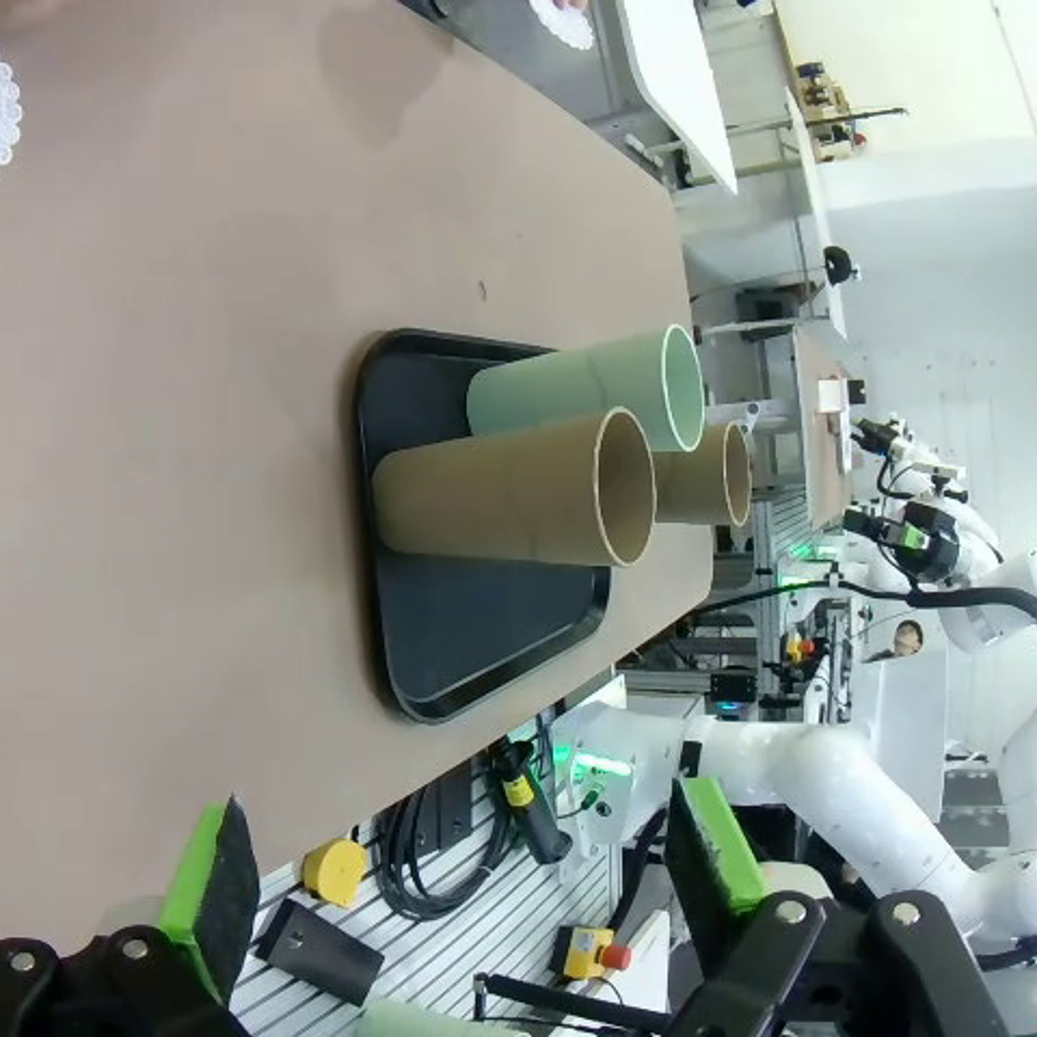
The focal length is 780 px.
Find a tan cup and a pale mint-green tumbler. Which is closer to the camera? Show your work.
Tan cup: at (558, 491), depth ≈ 39.2 cm
Pale mint-green tumbler: at (644, 372), depth ≈ 47.8 cm
Comparison: 39.2 < 47.8
Closer: tan cup
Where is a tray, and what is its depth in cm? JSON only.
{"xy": [463, 625], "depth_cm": 56.3}
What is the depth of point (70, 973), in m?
0.09
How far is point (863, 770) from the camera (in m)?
0.78
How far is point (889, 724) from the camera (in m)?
2.14
